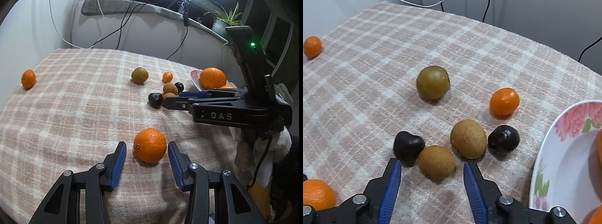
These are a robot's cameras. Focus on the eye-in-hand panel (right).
What's the actual width across the brown fruit at <436, 162>, in inches?
=> 1
Need depth of the flowered plate at <568, 138> from the camera. Answer in inches.
=> 5
I'm trying to tell which is farther from the camera, the small orange at <504, 101> or the brown fruit at <436, 162>.
=> small orange
